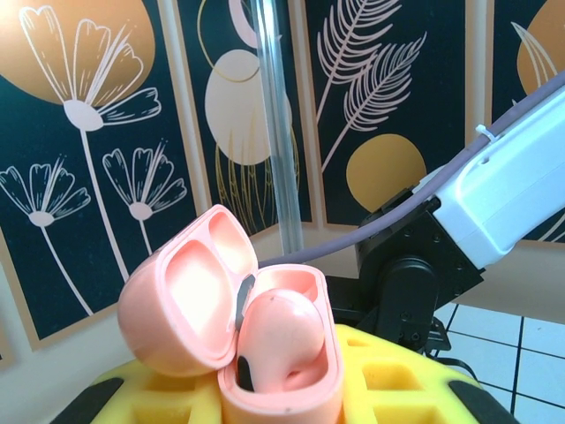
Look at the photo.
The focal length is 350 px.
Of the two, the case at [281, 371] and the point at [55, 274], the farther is the point at [55, 274].
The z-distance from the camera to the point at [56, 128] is 48.6 centimeters.
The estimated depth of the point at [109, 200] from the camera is 55.3 centimeters.
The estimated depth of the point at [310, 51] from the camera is 76.6 centimeters.
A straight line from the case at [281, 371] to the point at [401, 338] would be 17.8 centimeters long.
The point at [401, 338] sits 21.7 centimeters from the camera.
